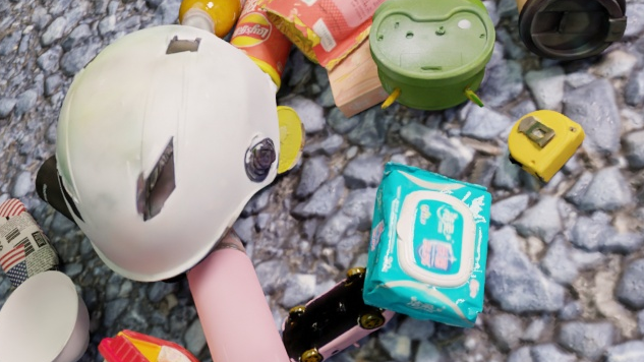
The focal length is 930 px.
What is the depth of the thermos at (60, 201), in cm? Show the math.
Edge pixels: (41, 164), (175, 282)
True span across the line of sight ≈ 20.0 cm
Apparent span = √((175 - 41)² + (282 - 164)²) = 179 px
Depth = focal length · true span / apparent span = 930 · 20.0 / 179 = 103.9 cm
